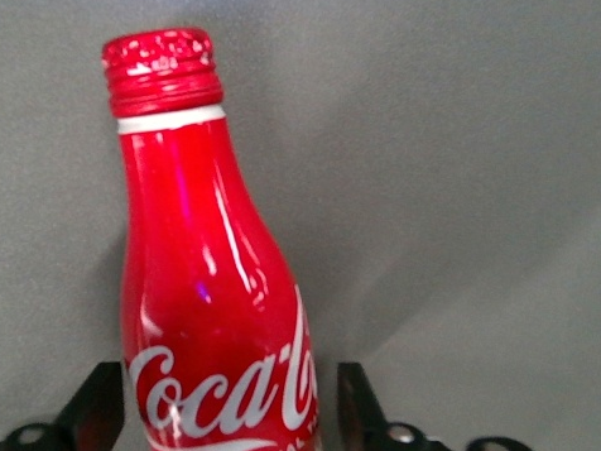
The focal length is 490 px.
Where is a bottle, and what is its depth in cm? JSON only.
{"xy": [216, 340], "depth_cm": 11.7}
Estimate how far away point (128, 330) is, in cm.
12.4
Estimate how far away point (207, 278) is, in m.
0.117
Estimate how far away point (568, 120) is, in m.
0.164
